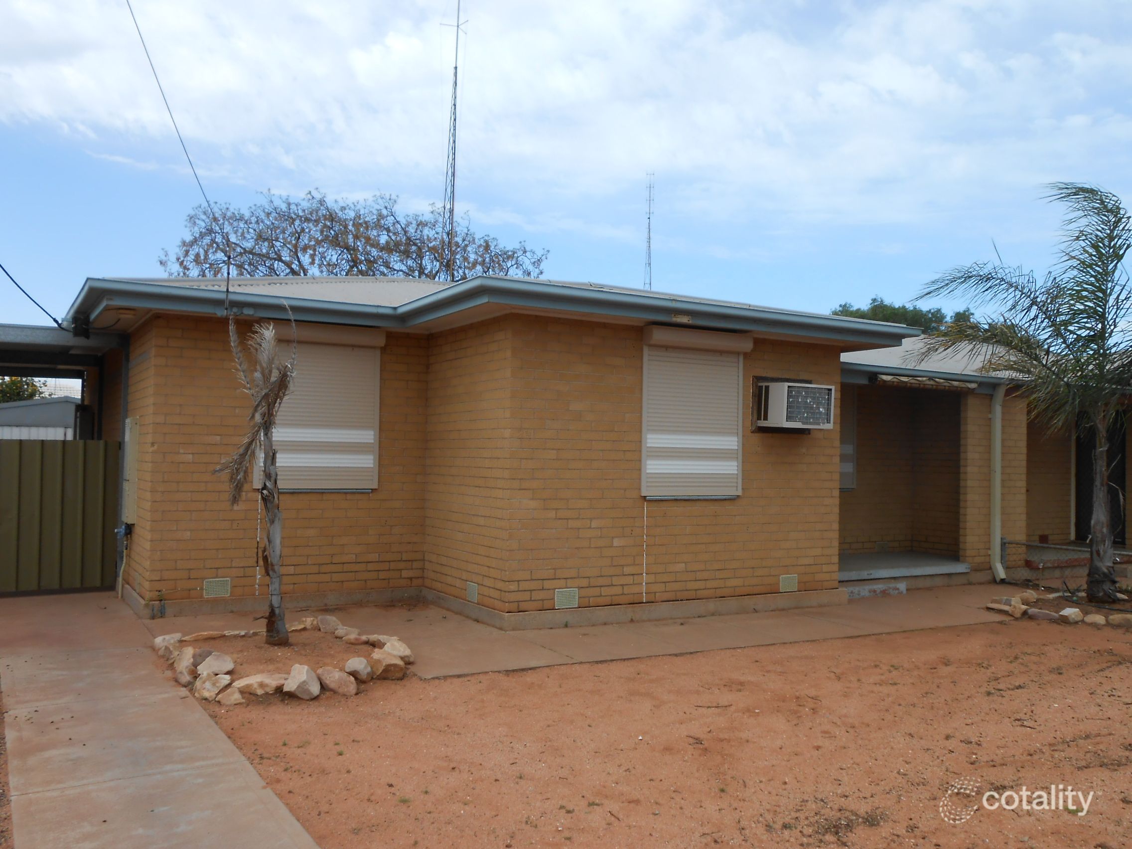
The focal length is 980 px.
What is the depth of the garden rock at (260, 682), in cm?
605.1
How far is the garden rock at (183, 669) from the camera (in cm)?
634.1
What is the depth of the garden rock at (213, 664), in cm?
654.4
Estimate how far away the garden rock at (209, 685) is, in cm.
589.9
